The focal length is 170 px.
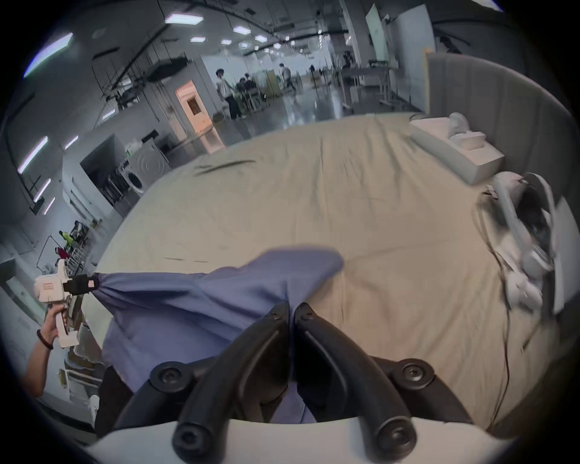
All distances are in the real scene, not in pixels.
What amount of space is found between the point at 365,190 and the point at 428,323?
282mm

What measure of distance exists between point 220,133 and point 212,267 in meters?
4.774

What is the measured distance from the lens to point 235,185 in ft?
1.701

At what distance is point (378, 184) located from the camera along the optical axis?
346mm

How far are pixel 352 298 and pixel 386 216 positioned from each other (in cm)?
16.6

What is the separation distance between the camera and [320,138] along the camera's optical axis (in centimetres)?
57.9

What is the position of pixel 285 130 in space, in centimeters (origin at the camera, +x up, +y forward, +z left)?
(50.3, 75.3, 2.5)

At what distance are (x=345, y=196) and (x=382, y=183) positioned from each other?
99 millimetres

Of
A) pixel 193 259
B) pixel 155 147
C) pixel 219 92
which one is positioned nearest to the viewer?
pixel 193 259

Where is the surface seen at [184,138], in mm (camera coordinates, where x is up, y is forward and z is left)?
(4029, 5763, 4517)

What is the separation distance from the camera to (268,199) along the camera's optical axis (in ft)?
1.370

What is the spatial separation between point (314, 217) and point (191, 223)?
36.8 centimetres

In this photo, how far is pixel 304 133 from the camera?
654mm

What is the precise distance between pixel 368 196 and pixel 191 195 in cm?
60.8

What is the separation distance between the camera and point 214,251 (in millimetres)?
357

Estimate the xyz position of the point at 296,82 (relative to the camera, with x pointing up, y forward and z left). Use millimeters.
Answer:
(5255, 4563, -234)

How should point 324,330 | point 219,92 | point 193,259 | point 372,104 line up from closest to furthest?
1. point 324,330
2. point 193,259
3. point 372,104
4. point 219,92

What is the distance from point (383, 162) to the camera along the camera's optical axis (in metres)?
0.389

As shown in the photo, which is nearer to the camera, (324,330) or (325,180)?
(324,330)

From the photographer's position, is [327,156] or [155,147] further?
[155,147]

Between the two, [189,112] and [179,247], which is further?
[189,112]

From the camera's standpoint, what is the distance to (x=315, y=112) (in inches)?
104.62

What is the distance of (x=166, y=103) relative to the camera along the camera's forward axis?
4.489m
